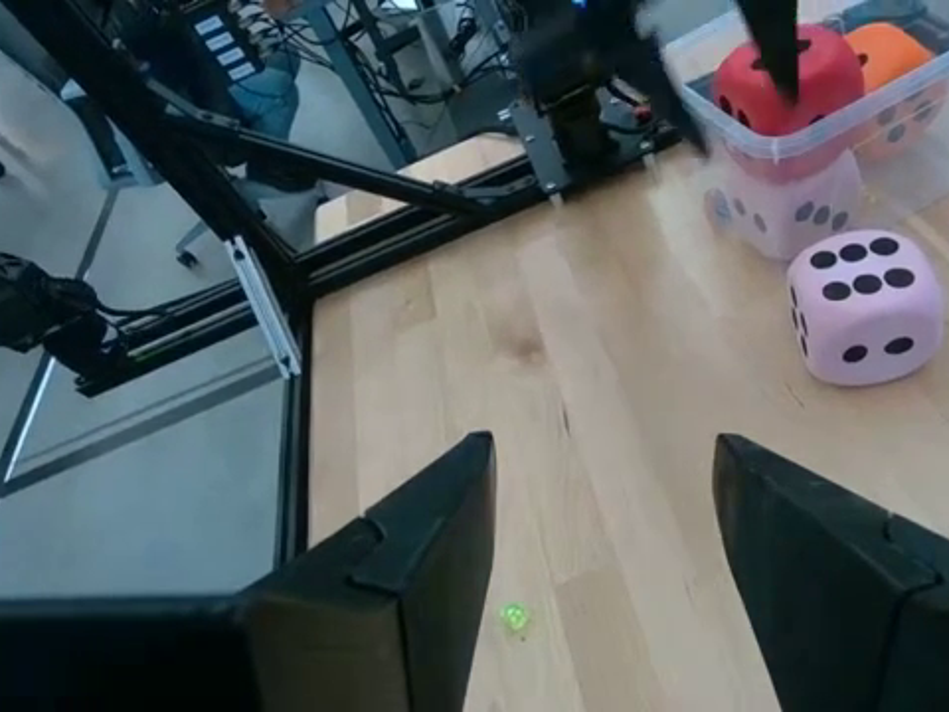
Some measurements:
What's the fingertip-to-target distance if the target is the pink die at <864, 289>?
0.355 m
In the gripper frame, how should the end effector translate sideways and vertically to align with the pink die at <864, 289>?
right: 0.187 m, down: 0.050 m
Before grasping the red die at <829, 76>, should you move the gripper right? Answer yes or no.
yes
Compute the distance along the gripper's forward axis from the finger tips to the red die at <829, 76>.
0.363 m
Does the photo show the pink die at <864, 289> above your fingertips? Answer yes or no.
yes
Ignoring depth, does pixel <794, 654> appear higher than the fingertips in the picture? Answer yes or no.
no
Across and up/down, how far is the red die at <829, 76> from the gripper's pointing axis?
right: 0.172 m, up: 0.078 m
